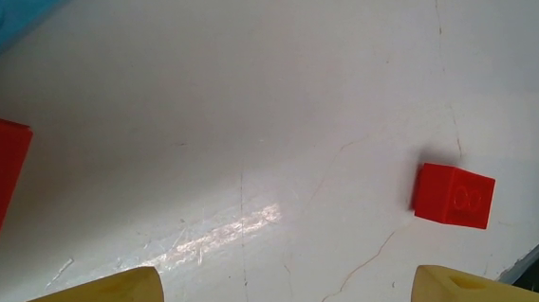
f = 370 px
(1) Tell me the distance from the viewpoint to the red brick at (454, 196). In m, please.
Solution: around 0.208 m
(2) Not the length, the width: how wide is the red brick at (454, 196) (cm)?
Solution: around 3.2 cm
